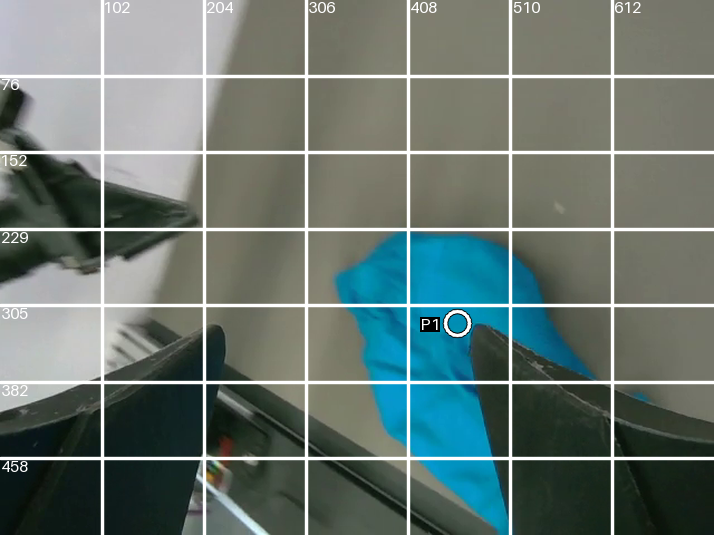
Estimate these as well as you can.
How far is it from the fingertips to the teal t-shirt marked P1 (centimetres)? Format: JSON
{"result_cm": 26.7}

